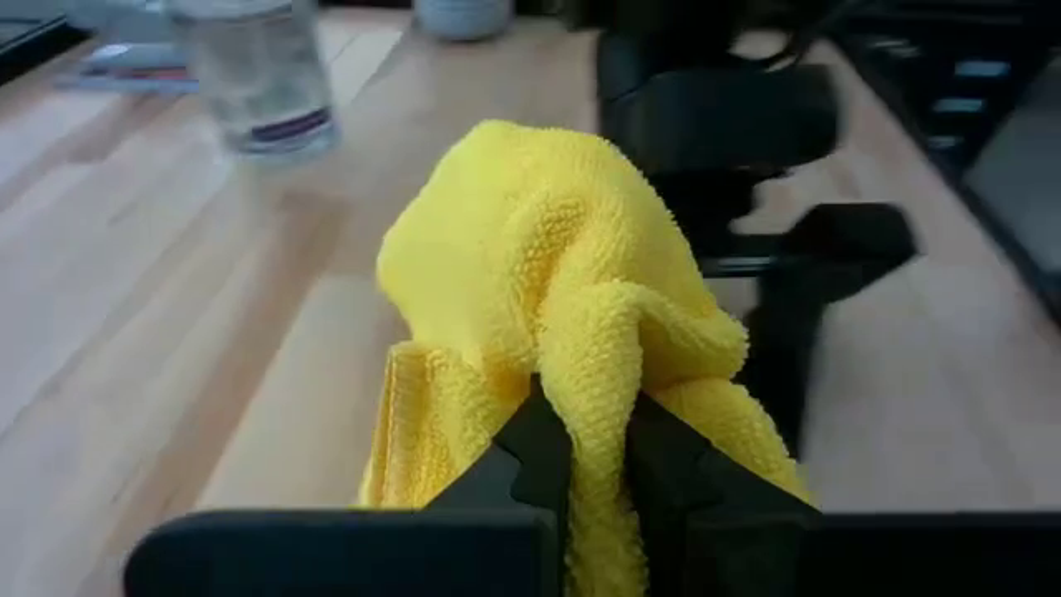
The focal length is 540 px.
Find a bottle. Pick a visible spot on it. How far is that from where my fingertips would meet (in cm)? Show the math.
Where the fingertips would meet: at (585, 398), depth ≈ 11.0 cm
Bottle: at (249, 38), depth ≈ 31.5 cm
Forward = object depth - fingertip depth = 31.5 - 11.0 = 20.5 cm
Right of the fingertips ≈ -17.9 cm
Down from the fingertips ≈ -17.6 cm
Total distance = √(forward² + right² + down²) = √(20.5² + (-17.9)² + (-17.6)²) = 32.4 cm
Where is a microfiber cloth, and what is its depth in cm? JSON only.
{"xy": [539, 274], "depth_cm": 9.6}
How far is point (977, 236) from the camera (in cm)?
33.6
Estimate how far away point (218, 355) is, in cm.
25.6
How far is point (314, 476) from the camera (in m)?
0.21
